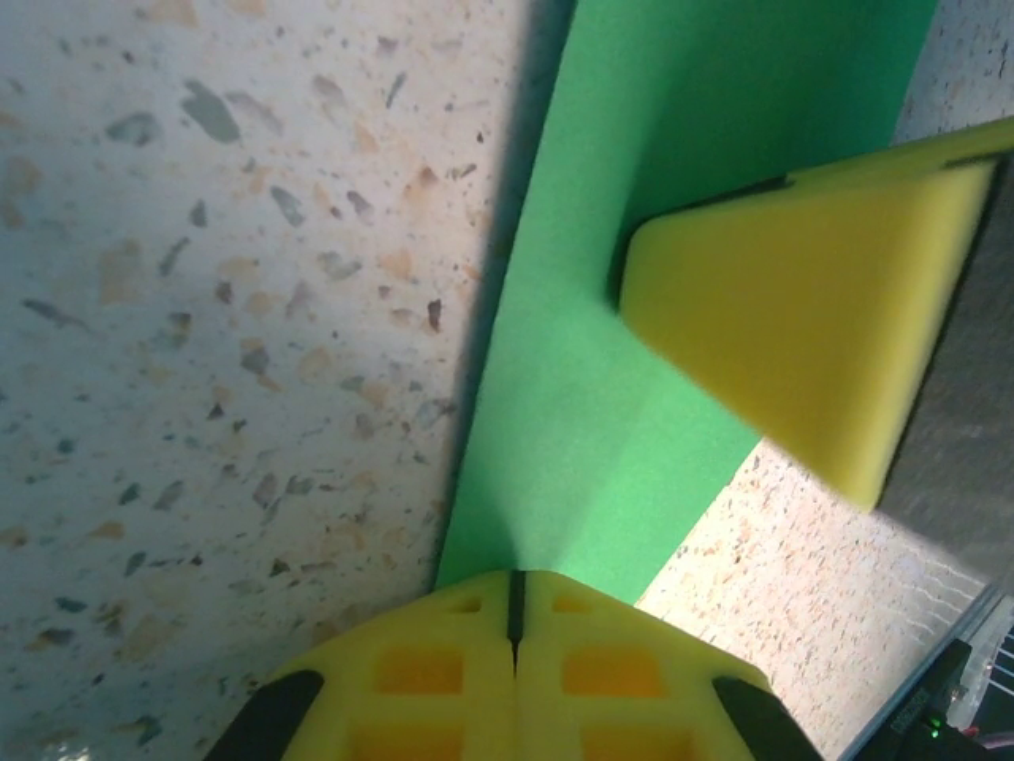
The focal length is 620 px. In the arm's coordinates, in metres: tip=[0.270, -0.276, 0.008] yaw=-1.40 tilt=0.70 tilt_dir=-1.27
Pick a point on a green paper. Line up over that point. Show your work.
Green paper: pixel (599, 452)
Going straight down, the gripper lands at: (506, 599)
Gap right in the image ~ 0.018 m
Gap up in the image ~ 0.020 m
Image right, in the arm's axes = (cos(yaw), sin(yaw)) = (cos(-1.40), sin(-1.40)) = (0.170, -0.985)
Image up, in the arm's axes = (-sin(yaw), cos(yaw)) = (0.985, 0.170)
Move = gap right * image right + gap up * image up = 0.018 * (0.170, -0.985) + 0.020 * (0.985, 0.170) = (0.023, -0.014) m
Target = tip + move = (0.270, -0.276) + (0.023, -0.014) = (0.293, -0.290) m
Length of the move = sqrt(0.023**2 + (-0.014)**2) = 0.027 m
Lined up to begin with (within 0.02 m)? 0.027 >= 0.02, so no
